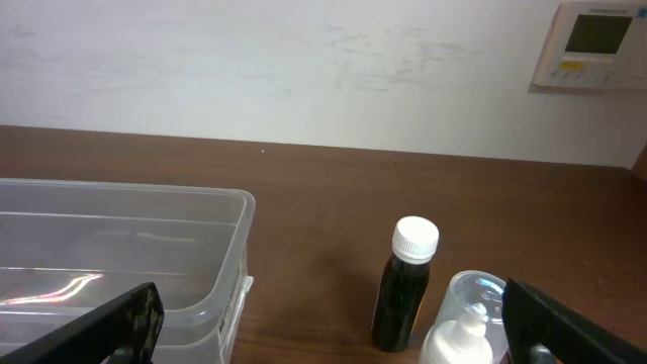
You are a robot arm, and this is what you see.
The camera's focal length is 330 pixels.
Operator: Would you mind estimating how wide the white cap at [417, 234] is? No need to be exact.
Robot: ~3 cm
Operator: Tell me the distance from the viewpoint to the white cap at [417, 234]. No need to be exact.
Robot: ~22 cm
